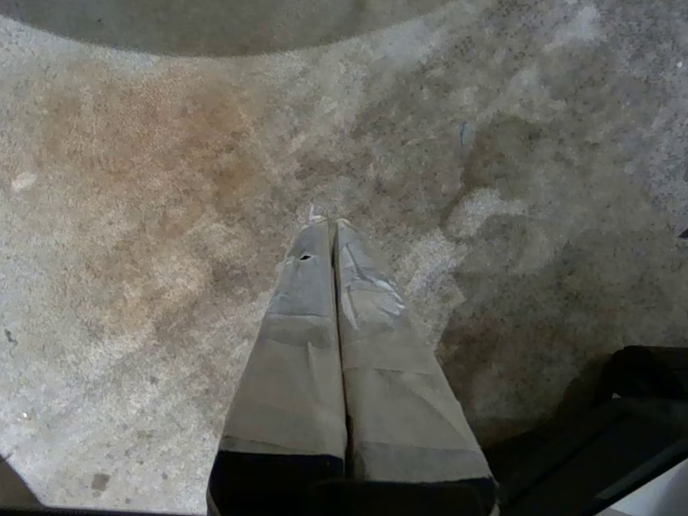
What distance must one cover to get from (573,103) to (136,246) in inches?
18.01

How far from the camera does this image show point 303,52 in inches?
19.78

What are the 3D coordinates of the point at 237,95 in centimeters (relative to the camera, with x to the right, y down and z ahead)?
(-10.7, -16.2, 50.2)

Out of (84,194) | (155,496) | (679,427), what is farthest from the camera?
(155,496)

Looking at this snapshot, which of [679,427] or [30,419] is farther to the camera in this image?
[30,419]

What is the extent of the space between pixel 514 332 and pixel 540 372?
52mm

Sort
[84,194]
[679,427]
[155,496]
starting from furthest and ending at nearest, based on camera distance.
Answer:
[155,496] > [84,194] > [679,427]

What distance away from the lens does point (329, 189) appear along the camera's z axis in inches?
20.41

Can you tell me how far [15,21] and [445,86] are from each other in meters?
0.435

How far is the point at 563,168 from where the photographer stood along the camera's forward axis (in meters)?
0.534

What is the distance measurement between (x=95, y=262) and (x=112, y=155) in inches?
4.44

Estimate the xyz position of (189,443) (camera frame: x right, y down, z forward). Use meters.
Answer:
(-0.169, 0.202, 0.537)

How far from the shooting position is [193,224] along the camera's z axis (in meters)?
0.512

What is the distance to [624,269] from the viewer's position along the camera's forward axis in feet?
1.803

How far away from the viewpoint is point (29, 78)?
48.4cm

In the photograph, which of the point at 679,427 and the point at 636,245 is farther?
the point at 636,245

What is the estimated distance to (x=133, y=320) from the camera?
1.700 feet

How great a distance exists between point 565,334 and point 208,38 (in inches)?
18.45

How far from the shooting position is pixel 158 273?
0.515 m

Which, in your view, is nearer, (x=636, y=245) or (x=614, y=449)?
(x=614, y=449)

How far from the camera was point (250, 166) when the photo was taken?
0.510 meters

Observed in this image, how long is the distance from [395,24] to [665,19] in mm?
253

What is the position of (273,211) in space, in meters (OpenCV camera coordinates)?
(-0.074, -0.047, 0.517)
